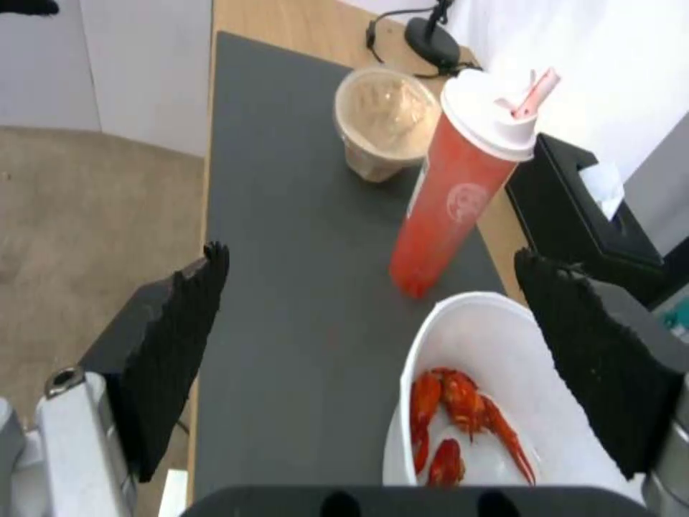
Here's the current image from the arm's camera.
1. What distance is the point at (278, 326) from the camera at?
Maybe 34.8 centimetres.
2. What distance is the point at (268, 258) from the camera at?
Maybe 38.5 centimetres.
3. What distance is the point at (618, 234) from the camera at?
Maybe 49.2 centimetres.
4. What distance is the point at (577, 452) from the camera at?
Maybe 32.7 centimetres.
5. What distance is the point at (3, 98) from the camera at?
Maybe 121.9 centimetres.
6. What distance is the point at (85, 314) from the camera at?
Maybe 102.8 centimetres.
